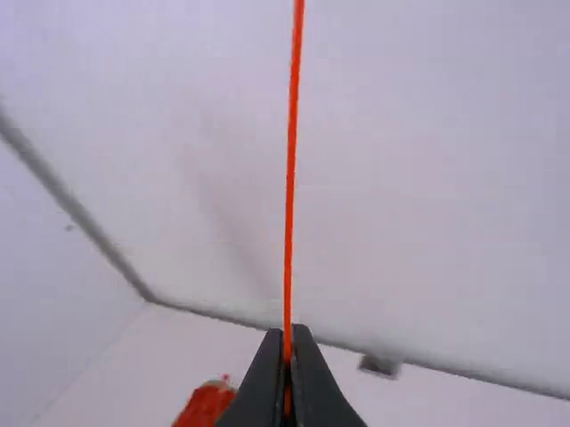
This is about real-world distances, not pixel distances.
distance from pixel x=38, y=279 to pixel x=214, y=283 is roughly 44.1 centimetres
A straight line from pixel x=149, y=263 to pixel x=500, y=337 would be 78.5 centimetres long.
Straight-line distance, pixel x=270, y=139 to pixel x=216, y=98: 8.5 centimetres.
